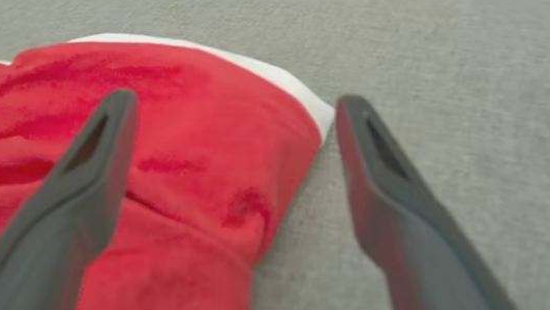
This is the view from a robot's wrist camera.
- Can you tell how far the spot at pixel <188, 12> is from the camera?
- 29.0cm.
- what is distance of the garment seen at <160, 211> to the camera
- 13.7cm.
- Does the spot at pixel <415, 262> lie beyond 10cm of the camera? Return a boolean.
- False
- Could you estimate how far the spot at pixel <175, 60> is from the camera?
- 16.7cm.
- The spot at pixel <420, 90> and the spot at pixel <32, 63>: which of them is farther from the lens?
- The spot at pixel <420, 90>.
